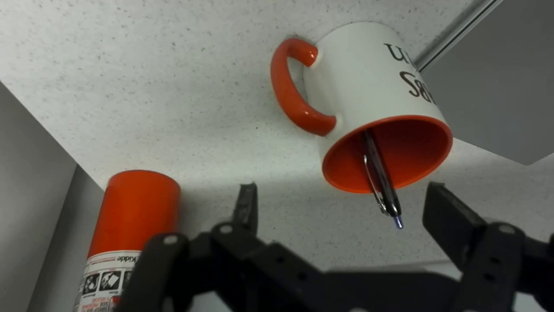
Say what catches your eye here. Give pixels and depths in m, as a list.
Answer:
- mug (368, 73): 0.196 m

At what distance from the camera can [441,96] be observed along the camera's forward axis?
276mm

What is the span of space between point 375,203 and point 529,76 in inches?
8.61

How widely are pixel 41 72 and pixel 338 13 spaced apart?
229 millimetres

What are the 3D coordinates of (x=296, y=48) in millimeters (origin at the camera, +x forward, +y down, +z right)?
(224, -77, 13)

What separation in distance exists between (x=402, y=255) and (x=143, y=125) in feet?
1.070

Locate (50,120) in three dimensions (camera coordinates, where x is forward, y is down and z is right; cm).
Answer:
(28.6, -3.3, -20.5)

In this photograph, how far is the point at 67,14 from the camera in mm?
211

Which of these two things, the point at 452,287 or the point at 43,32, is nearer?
the point at 452,287

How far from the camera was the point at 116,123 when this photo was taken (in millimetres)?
297

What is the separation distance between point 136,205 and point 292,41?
236mm

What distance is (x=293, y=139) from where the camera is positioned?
33.5 cm

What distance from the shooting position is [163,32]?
0.226 meters

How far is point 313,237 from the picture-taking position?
1.330ft

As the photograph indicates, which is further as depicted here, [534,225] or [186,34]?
[534,225]

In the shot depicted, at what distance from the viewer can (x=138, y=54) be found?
23.9 cm

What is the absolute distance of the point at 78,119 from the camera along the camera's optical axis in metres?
0.288
